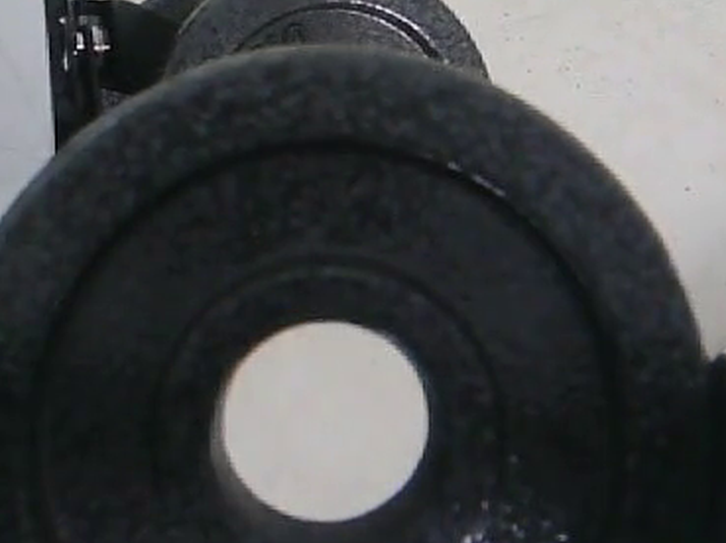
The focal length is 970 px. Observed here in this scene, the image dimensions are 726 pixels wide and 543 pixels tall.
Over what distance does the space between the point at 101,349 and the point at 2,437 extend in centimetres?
1.3

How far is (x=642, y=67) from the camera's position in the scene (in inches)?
14.10

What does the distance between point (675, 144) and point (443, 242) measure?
0.276 m

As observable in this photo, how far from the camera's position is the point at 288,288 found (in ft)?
0.325

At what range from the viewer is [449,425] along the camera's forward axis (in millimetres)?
103

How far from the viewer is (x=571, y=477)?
0.104 metres

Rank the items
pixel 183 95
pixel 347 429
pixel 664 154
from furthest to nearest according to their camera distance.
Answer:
pixel 347 429, pixel 664 154, pixel 183 95

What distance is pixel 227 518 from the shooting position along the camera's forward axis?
0.103 meters

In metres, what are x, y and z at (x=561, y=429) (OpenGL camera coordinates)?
(0.020, -0.016, -0.103)

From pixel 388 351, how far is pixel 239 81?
0.321 meters

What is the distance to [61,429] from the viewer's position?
0.099 meters

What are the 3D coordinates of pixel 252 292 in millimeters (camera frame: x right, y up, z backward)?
(-11, -2, -99)

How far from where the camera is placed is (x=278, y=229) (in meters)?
0.098

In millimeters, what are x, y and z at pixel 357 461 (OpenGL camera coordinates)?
(-3, -78, -418)

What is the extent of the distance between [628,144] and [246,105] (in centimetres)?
28.9

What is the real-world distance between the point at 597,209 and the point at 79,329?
2.10 inches

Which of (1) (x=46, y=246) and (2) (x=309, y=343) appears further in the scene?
(2) (x=309, y=343)

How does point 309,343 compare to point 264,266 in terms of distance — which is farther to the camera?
point 309,343

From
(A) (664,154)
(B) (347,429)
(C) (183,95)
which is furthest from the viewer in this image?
(B) (347,429)

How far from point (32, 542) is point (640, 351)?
64mm

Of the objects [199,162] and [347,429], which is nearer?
[199,162]

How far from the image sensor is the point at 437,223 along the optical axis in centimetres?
9.9

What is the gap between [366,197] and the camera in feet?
0.320
